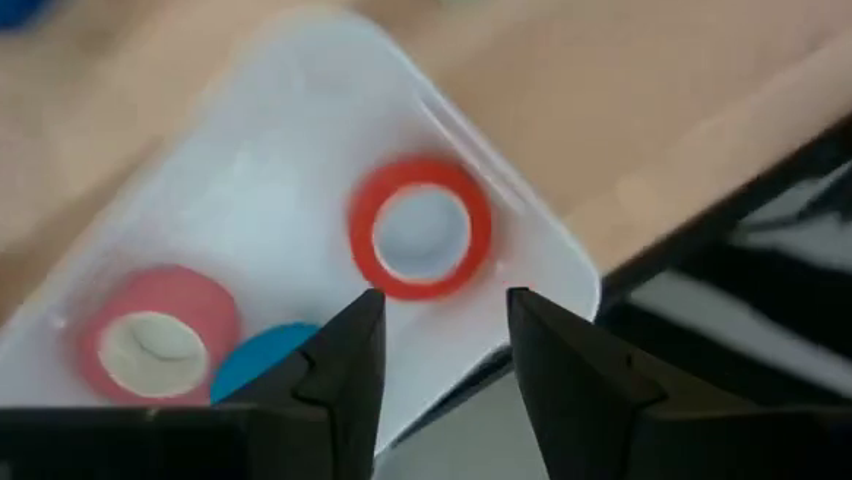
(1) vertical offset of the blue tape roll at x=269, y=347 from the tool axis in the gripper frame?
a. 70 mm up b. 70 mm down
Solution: b
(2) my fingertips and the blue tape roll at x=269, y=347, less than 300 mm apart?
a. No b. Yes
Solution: b
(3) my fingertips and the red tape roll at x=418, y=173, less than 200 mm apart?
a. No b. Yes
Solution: b
